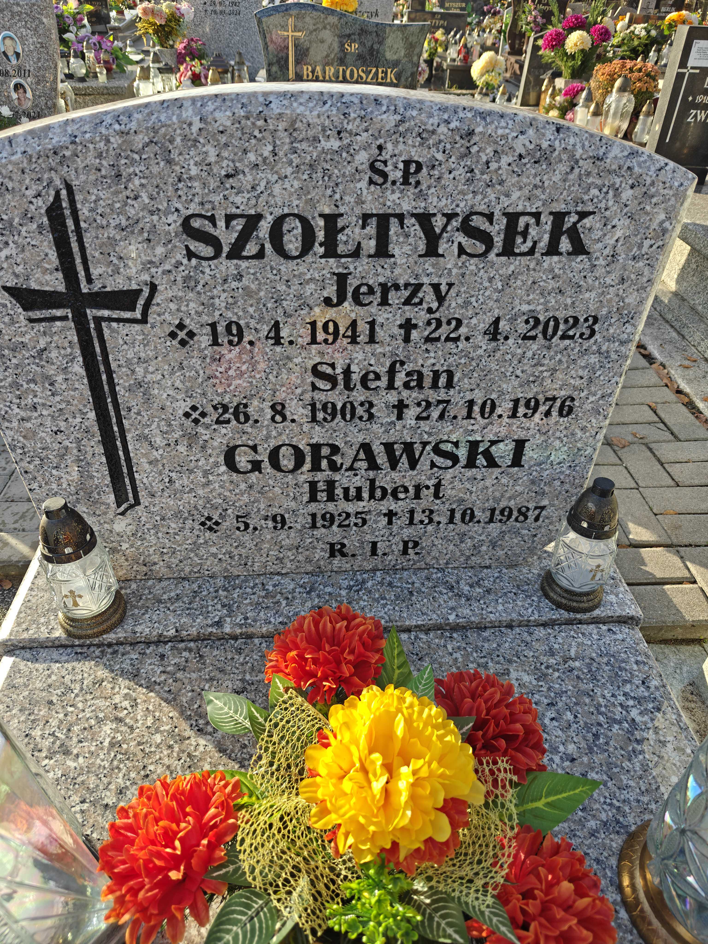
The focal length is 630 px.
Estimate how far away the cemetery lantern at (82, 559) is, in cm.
90.0
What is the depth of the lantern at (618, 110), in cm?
332.9
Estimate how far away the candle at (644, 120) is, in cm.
327.9
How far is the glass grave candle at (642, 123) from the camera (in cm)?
327.9
